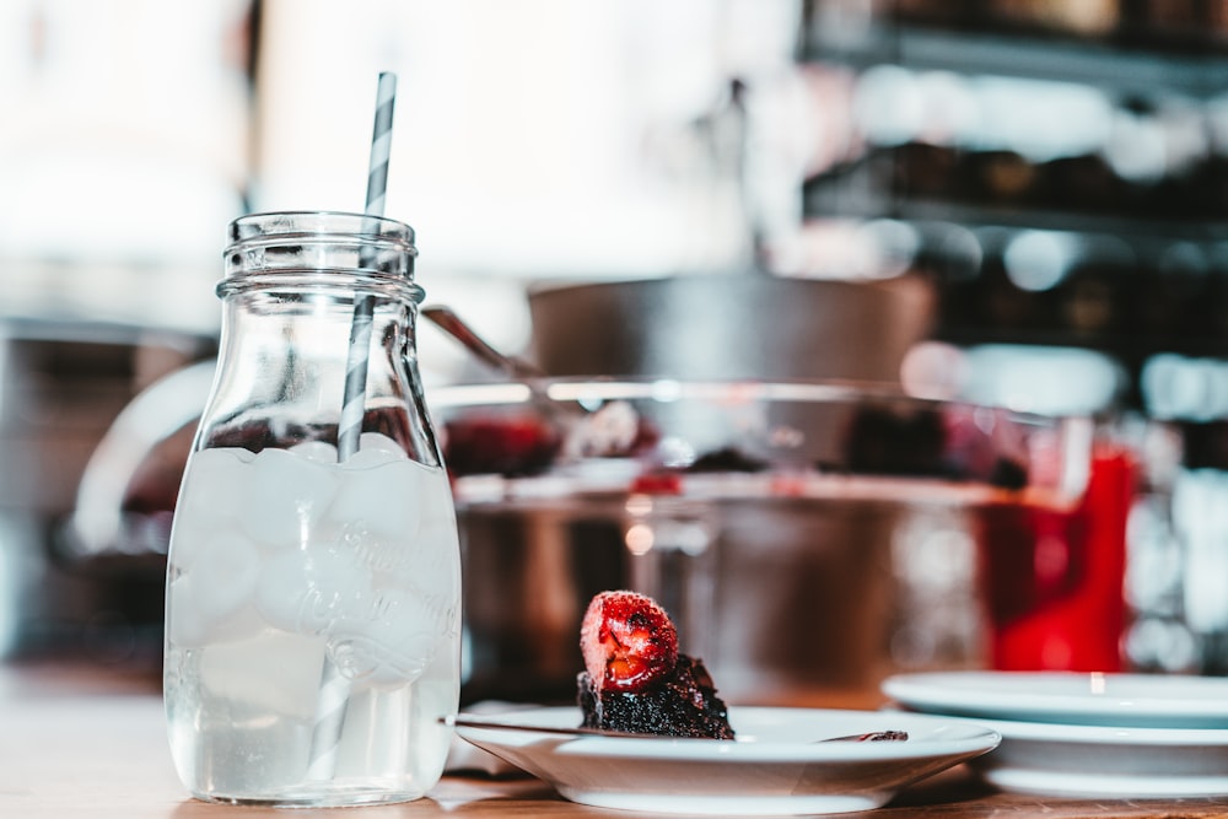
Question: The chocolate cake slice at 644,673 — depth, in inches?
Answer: ~23.1 inches

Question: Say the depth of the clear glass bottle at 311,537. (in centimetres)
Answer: ~55.3 centimetres

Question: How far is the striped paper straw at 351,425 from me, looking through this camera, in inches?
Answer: ~22.1 inches

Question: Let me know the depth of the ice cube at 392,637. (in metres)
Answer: ~0.553 metres

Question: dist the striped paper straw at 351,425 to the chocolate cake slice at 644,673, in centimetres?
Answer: ~10.0 centimetres

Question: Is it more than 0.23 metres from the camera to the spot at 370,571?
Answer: yes

